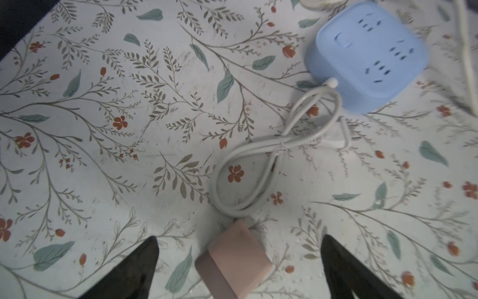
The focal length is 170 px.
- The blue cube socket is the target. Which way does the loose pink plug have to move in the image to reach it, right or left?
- right
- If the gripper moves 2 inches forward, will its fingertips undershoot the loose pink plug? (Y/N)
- N
